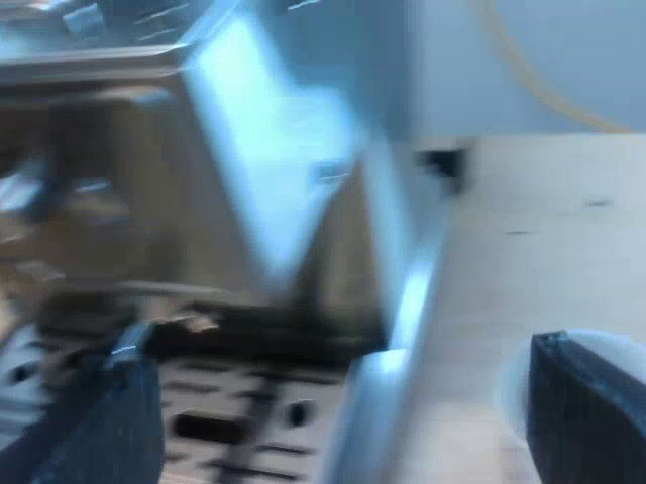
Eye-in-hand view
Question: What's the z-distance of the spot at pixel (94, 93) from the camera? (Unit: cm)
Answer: 17.5 cm

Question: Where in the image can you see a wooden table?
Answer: (545, 242)

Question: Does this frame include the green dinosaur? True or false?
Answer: False

